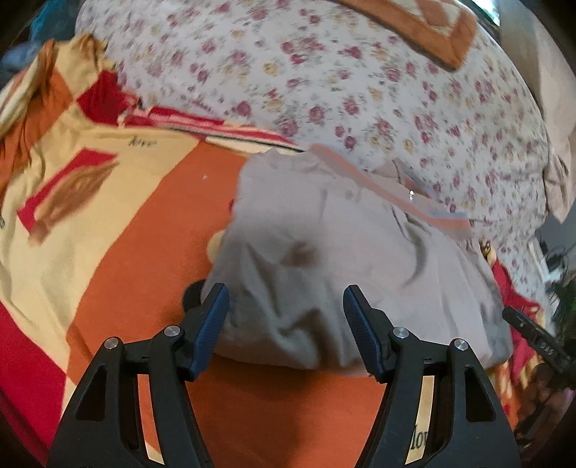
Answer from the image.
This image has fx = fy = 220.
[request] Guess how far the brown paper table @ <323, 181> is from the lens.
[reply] I don't see the brown paper table anywhere in the frame.
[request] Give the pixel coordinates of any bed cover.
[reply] <151, 223>
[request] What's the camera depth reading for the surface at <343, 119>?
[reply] Looks like 30.3 centimeters.
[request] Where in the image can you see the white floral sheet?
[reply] <324, 79>
